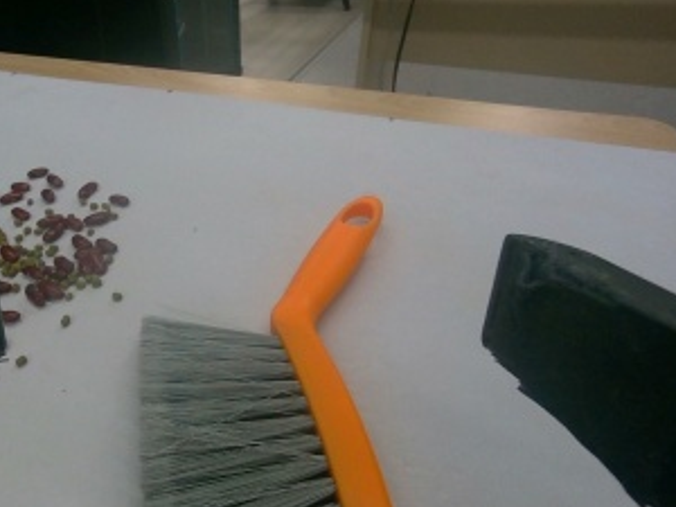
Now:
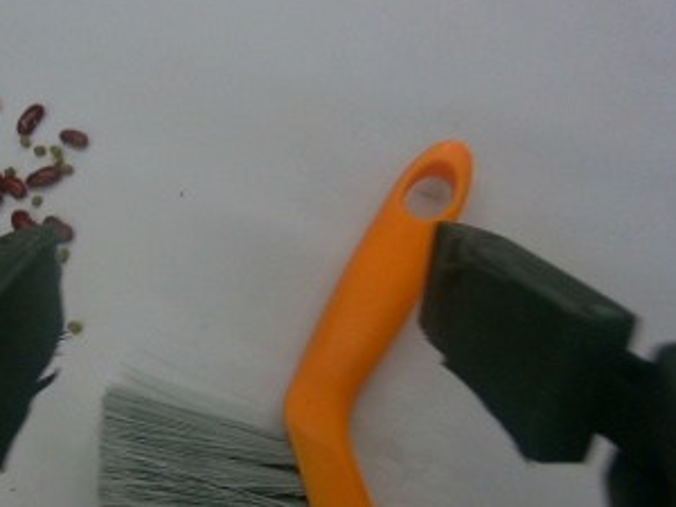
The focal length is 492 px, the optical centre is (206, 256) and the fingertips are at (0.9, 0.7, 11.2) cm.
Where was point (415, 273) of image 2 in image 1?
[353, 248]
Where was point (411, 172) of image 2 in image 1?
[347, 208]
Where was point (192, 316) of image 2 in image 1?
[204, 289]
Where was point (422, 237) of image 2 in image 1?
[355, 231]
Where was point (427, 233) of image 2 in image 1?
[357, 229]
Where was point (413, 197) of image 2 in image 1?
[349, 221]
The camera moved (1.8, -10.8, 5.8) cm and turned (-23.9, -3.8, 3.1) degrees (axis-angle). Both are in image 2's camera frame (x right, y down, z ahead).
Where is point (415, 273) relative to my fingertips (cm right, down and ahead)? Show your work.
Same point in image 1: (353, 248)
Lens distortion: small
Without the rotation = (353, 248) rotated by (23.9, 3.8, -3.1) degrees = (401, 15)
Shift in y = 15 - 273 = -258 px
Pixels from centre = 15 - 256 = -241 px
Depth = (focal length · move down - pixels from centre · move ahead) / shift = (492 · (-10.8) - (-241) · 5.8) / (-258) = (-5313.6 - (-1397.8)) / (-258) = -3915.8 / (-258) = 15.2 cm
Right of the camera = (x - centre x) · depth / focal length = (415 - 206) · 15.2 / 492 = 6.5 cm
Down from the camera = (y - centre y) · depth / focal length = (273 - 256) · 15.2 / 492 = 0.5 cm
Offset = (right, down, depth) - fingertips = (6.5, 0.5, 15.2) - (0.9, 0.7, 11.2) = (5.6, -0.2, 4.0) cm
Between the fingers? no
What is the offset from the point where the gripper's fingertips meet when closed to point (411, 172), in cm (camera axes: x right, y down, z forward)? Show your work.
Same point in image 1: (347, 208)
Lens distortion: small
Without the rotation = (347, 208) rotated by (23.9, 3.8, -3.1) degrees = (398, -37)
Shift in y = -37 - 172 = -209 px
Pixels from centre = -37 - 256 = -293 px
Depth = (focal length · move down - pixels from centre · move ahead) / shift = (492 · (-10.8) - (-293) · 5.8) / (-209) = (-5313.6 - (-1699.4)) / (-209) = -3614.2 / (-209) = 17.3 cm
Right of the camera = (x - centre x) · depth / focal length = (411 - 206) · 17.3 / 492 = 7.2 cm
Down from the camera = (y - centre y) · depth / focal length = (172 - 256) · 17.3 / 492 = -3.0 cm
Offset = (right, down, depth) - fingertips = (7.2, -3.0, 17.3) - (0.9, 0.7, 11.2) = (6.3, -3.7, 6.1) cm
Between the fingers? no
